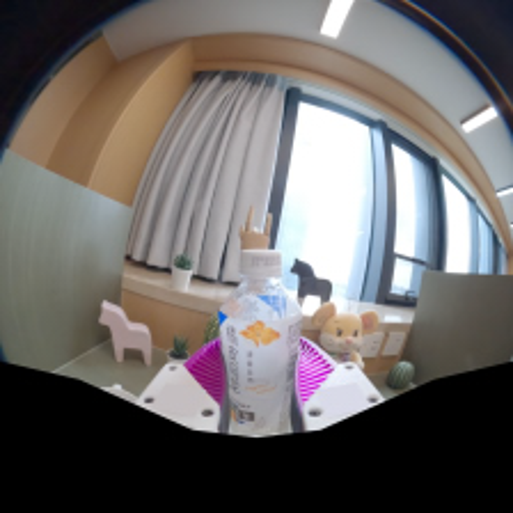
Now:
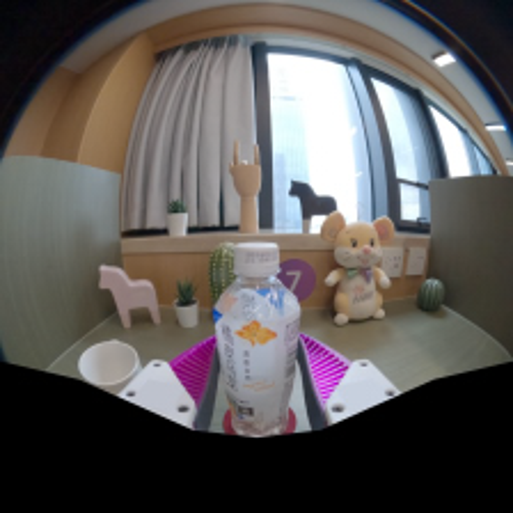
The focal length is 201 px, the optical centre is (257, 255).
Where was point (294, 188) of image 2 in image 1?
[296, 266]
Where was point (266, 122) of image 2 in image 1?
[282, 180]
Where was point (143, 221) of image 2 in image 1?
[145, 255]
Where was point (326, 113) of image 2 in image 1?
[340, 178]
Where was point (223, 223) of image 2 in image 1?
[221, 277]
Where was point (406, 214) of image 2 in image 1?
[396, 287]
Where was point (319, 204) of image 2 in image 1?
[316, 286]
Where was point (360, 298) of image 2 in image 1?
hidden
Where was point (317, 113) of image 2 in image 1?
[332, 177]
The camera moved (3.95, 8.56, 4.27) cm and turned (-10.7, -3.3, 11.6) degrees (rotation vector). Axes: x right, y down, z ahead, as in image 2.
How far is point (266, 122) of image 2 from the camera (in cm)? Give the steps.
In image 1: (282, 180)
Lens distortion: too large to triangulate
Estimated depth ≈ 88.0 cm
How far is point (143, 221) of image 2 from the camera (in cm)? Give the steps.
In image 1: (145, 255)
Lens distortion: too large to triangulate
Estimated depth ≈ 70.9 cm
